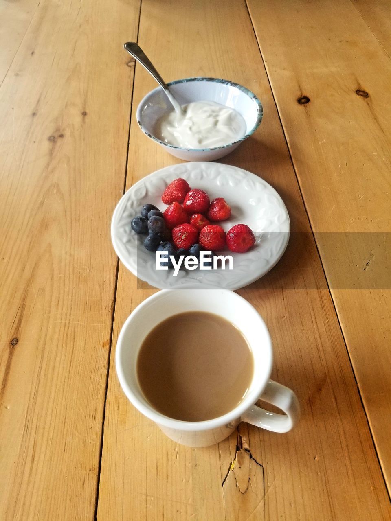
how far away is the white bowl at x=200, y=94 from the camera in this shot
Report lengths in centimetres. 61.6 centimetres
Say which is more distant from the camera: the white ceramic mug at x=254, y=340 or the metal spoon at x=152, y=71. The metal spoon
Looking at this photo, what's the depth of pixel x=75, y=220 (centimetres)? 52.4 centimetres
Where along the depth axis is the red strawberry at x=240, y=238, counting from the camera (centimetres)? 47.4 centimetres
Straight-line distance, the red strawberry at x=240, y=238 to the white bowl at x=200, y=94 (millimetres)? 220 millimetres
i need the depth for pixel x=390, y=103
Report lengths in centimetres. 62.4 centimetres
